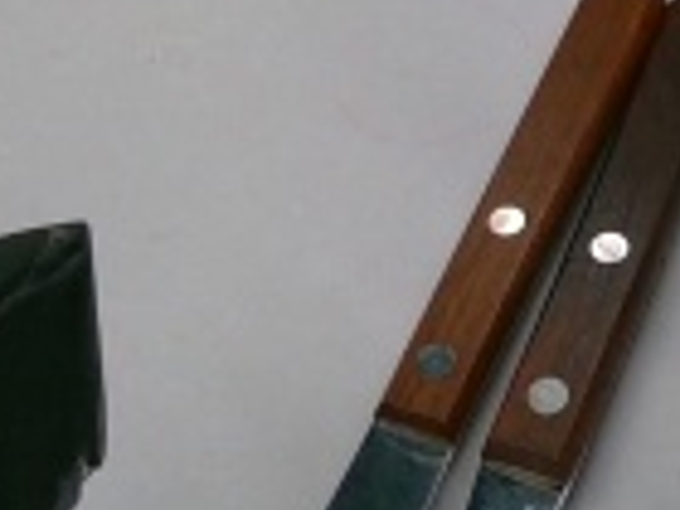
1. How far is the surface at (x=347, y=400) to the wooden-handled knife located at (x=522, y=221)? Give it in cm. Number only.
3.9
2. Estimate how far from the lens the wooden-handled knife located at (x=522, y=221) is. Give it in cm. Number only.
16.6
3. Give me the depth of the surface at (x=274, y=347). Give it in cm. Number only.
17.4
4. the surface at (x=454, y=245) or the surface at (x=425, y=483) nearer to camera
surface at (x=425, y=483)
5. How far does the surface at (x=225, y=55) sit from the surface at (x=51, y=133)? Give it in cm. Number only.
3.7
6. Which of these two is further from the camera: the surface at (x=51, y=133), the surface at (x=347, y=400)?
surface at (x=51, y=133)
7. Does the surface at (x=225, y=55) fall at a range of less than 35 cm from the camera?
yep
